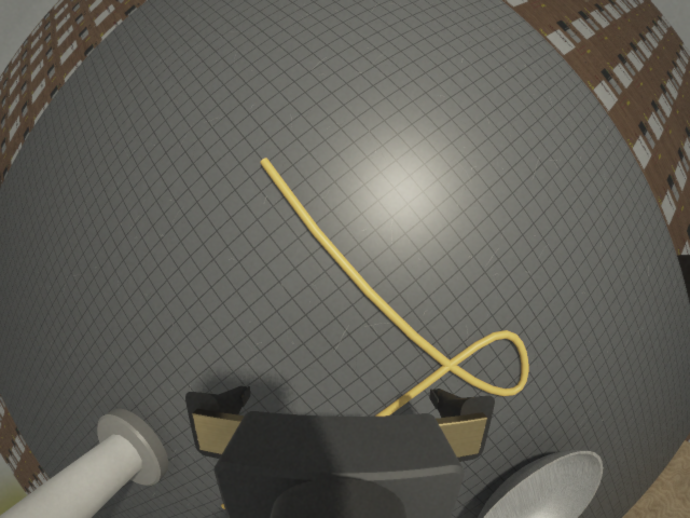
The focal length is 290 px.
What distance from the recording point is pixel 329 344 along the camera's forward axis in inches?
8.41

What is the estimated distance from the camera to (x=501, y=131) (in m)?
0.21

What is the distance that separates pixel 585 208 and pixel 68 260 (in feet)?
1.74

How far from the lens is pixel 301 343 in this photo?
0.702ft

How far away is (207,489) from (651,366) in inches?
20.82

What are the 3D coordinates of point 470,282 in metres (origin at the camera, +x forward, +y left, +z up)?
(0.212, -0.096, -0.018)

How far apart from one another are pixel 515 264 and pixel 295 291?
17.5 cm

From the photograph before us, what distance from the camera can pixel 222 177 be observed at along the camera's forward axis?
0.22m

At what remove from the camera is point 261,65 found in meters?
0.22

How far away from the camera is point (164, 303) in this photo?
0.22 metres

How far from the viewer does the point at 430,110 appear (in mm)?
215

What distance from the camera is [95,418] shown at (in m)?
0.22

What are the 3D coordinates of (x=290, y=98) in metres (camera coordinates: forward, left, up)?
(0.218, 0.045, 0.133)

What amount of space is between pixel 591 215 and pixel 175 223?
37.7 centimetres
